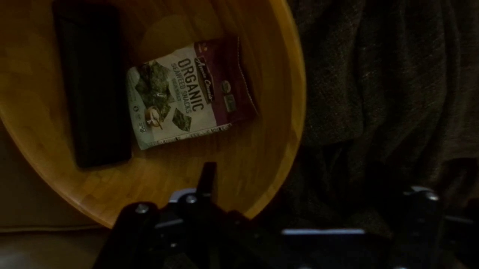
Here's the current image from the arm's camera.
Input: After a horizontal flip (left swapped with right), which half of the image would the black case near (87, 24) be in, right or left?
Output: right
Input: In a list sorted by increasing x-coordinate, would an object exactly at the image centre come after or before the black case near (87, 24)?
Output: after
